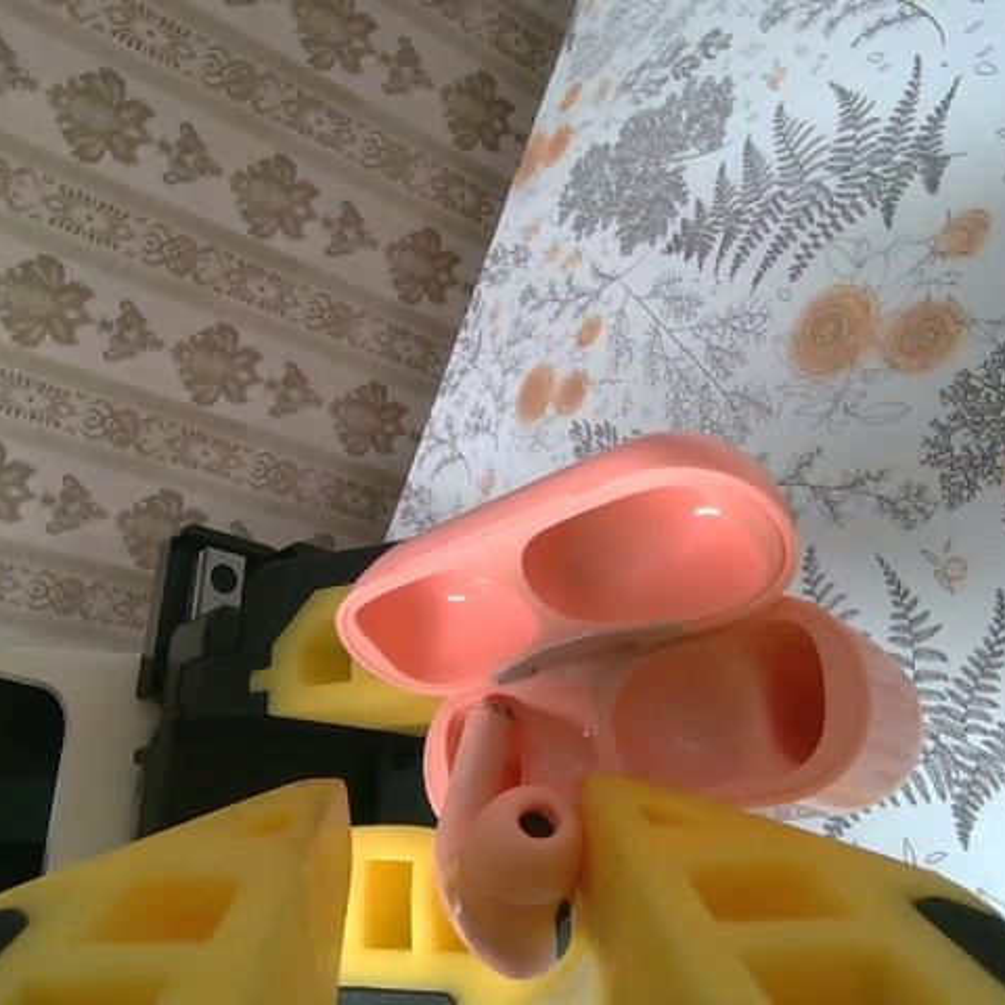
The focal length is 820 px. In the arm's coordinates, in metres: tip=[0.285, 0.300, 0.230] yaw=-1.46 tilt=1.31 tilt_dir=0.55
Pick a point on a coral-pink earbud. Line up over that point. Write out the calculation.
Coral-pink earbud: pixel (514, 876)
Going straight down, the gripper lands at: (486, 816)
Error right in the image ≈ 0.008 m
Error up in the image ≈ -0.009 m
Image right, in the arm's axes = (cos(yaw), sin(yaw)) = (cos(-1.46), sin(-1.46)) = (0.111, -0.994)
Image up, in the arm's axes = (-sin(yaw), cos(yaw)) = (0.994, 0.111)
Move = error right * image right + error up * image up = 0.008 * (0.111, -0.994) + (-0.009) * (0.994, 0.111) = (-0.008, -0.009) m
Goal = tip + move = (0.285, 0.300) + (-0.008, -0.009) = (0.277, 0.291) m
Length of the move = sqrt((-0.008)^2 + (-0.009)^2) = 0.012 m
Lined up to begin with (within 0.02 m)? 0.012 < 0.02, so yes
